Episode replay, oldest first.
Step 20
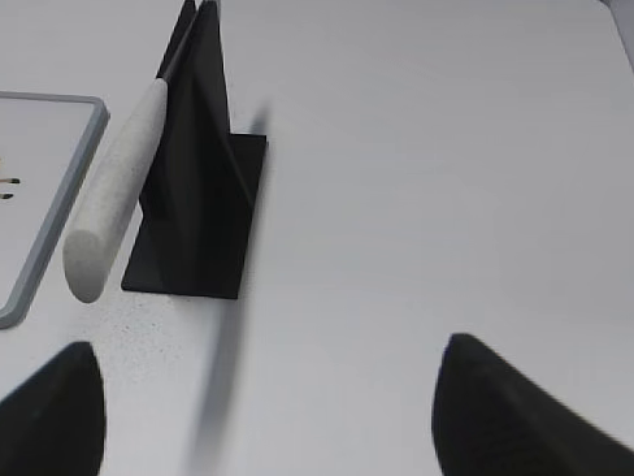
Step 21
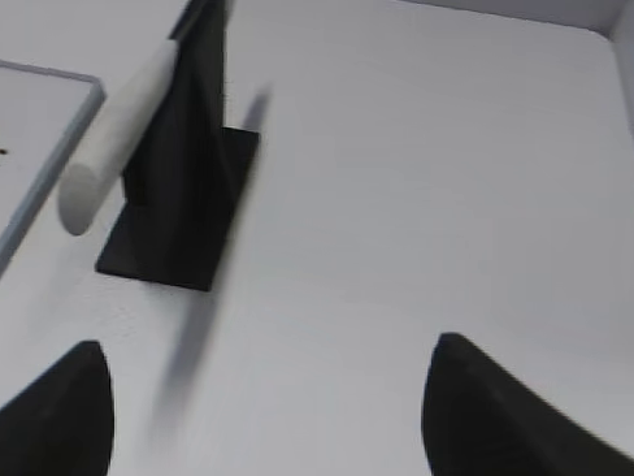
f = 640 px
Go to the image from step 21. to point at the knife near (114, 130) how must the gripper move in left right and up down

left: 70 millimeters, up: 4 millimeters

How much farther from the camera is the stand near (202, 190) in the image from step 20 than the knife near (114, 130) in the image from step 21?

124 millimeters

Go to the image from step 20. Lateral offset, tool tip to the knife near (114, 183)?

left: 66 millimeters

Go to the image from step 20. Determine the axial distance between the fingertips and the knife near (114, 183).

170 millimeters

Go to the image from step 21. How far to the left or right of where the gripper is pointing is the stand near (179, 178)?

left: 53 millimeters

